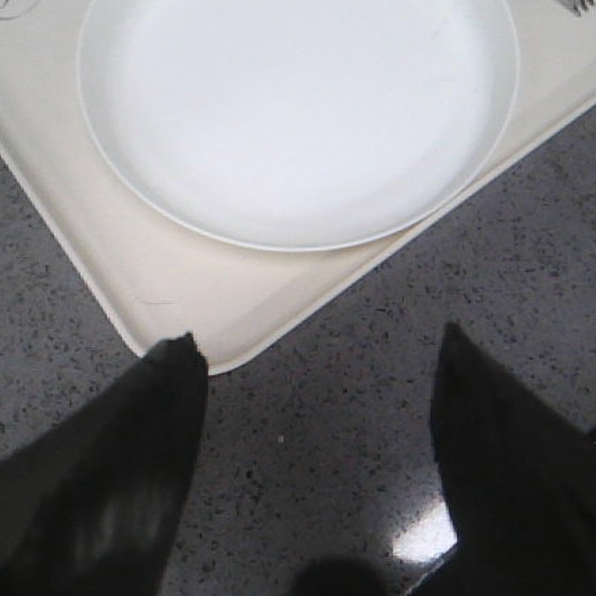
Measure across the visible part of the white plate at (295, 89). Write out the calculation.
Actual size ≈ 18.3 cm
Edge pixels: (79, 90), (514, 90)
Size in pixels = 514 − 79 = 435 px
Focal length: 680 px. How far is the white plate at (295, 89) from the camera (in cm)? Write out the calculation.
Distance = focal length × actual size ÷ size in pixels = 680 × 18.3 ÷ 435 = 28.6 cm
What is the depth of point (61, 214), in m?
0.282
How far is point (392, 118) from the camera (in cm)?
29.9
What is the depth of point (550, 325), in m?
0.268
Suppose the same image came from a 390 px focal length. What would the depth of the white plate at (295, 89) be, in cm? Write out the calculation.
Distance = focal length × actual size ÷ size in pixels = 390 × 18.3 ÷ 435 = 16.4 cm
